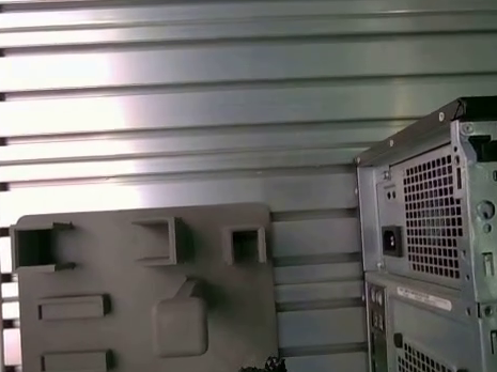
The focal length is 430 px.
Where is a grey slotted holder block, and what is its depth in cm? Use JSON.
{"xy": [142, 299], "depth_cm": 36.1}
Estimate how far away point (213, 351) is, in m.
0.362
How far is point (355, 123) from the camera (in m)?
0.379
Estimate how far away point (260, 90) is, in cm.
37.6
